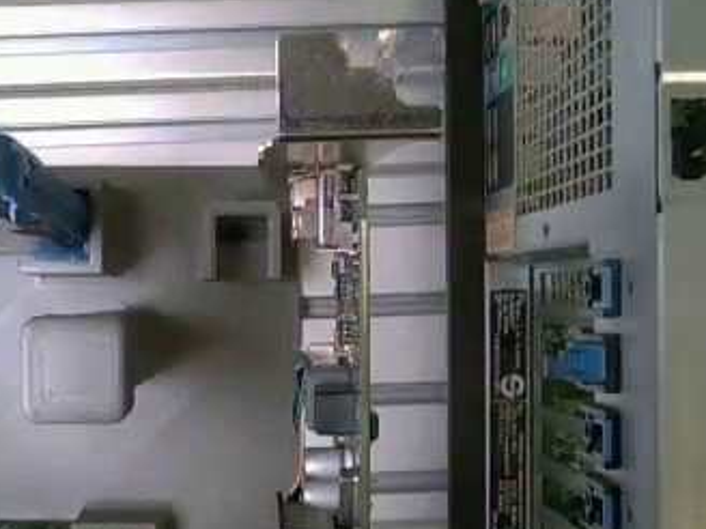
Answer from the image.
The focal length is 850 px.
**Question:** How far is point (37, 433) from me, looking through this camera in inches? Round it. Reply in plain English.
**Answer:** Looks like 14 in.

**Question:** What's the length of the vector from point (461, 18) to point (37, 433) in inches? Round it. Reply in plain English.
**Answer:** About 10 in, straight-line.

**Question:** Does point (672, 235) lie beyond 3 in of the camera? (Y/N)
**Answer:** Y.

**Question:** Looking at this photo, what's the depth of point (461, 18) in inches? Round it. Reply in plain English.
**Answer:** The depth is 14 in.

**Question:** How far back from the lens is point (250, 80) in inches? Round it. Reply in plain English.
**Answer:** About 15 in from the camera.

